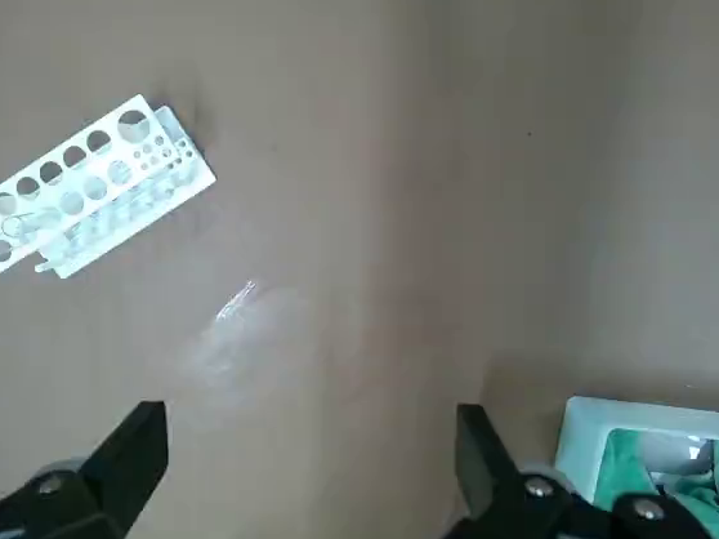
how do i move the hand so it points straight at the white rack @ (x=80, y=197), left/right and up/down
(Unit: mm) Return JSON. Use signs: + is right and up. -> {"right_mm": -251, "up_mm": 59}
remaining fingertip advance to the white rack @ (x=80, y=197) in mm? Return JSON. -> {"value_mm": 334}
